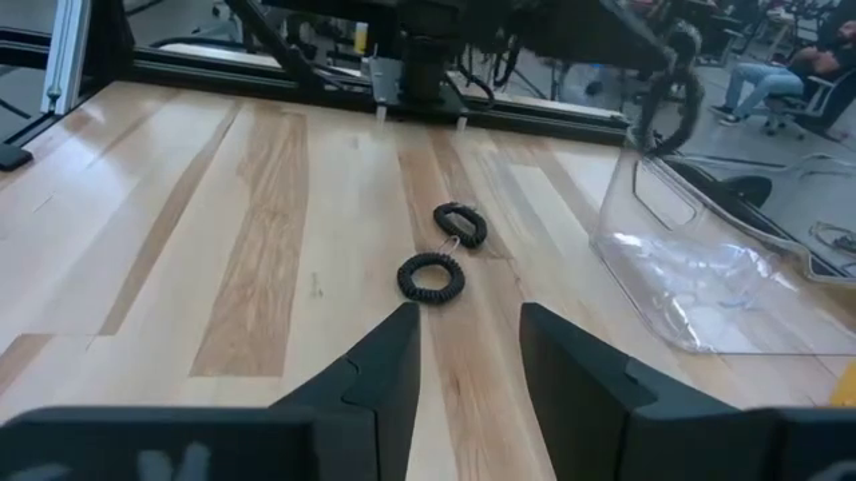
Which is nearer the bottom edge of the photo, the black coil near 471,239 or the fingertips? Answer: The fingertips are nearer the bottom of the photo than the black coil near 471,239.
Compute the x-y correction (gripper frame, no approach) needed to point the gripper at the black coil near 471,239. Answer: You'd move 0.021 m to the right and 0.067 m down.
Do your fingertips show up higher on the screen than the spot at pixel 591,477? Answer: Yes.
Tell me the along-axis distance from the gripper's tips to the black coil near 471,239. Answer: 0.244 m from the fingertips.
